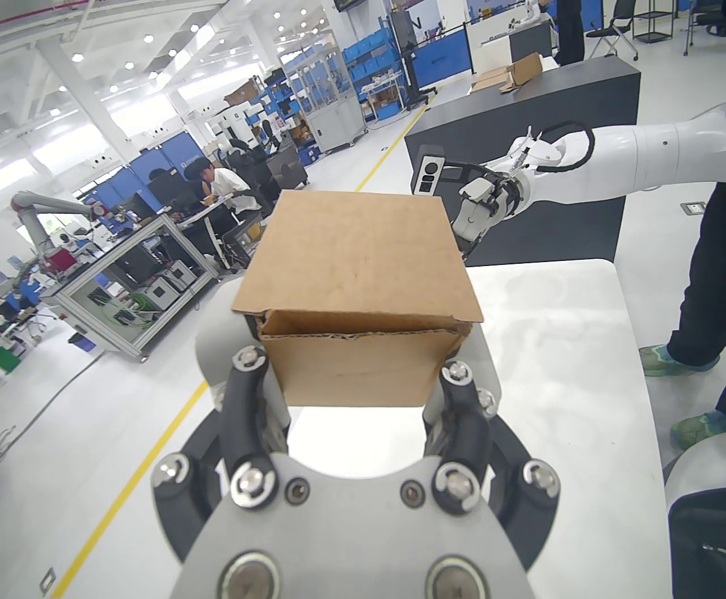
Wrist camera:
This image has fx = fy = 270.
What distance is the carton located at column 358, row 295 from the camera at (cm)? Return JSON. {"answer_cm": 9.5}
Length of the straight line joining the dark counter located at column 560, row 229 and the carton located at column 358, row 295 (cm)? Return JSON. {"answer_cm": 131.6}
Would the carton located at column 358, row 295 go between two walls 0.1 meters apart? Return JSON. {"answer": true}
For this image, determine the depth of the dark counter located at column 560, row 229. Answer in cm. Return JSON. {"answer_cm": 106.7}
